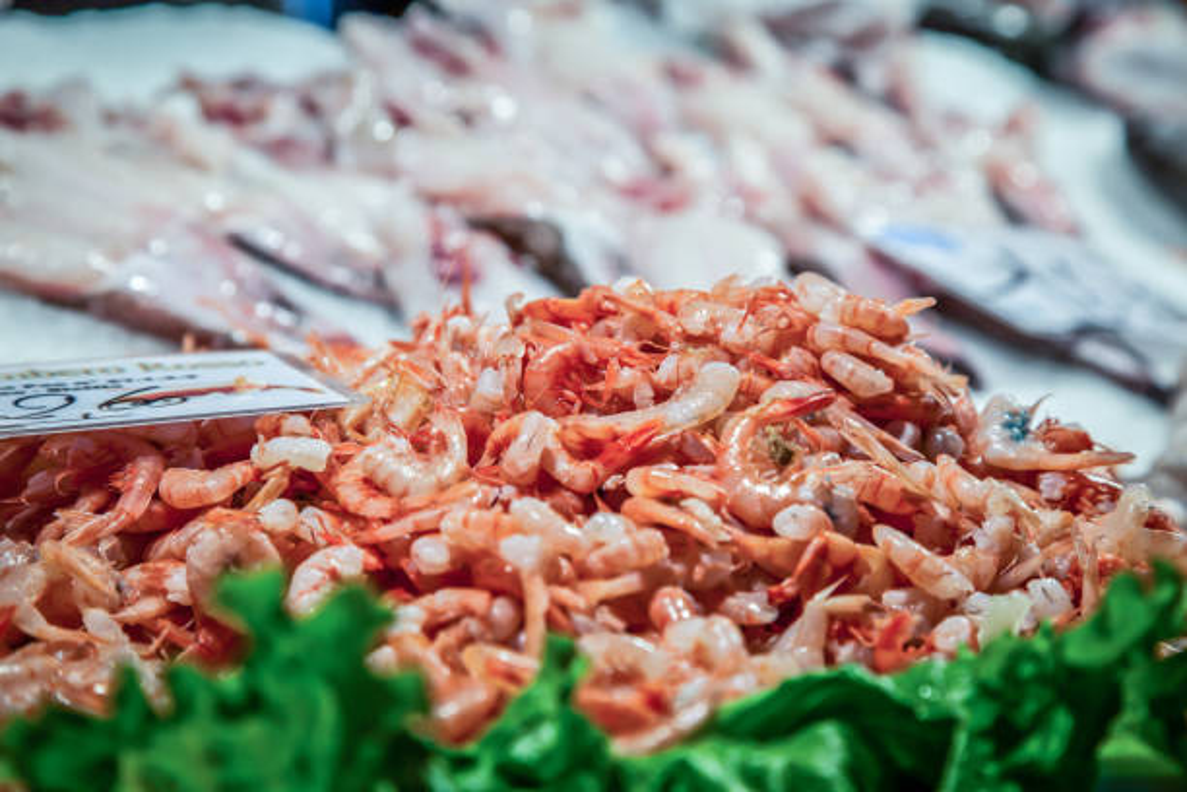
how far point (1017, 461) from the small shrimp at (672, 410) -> 11.0 cm
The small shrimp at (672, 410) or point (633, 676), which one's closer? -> point (633, 676)
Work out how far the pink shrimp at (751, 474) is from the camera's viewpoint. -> 42.4 cm
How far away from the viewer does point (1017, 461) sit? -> 46.7 cm
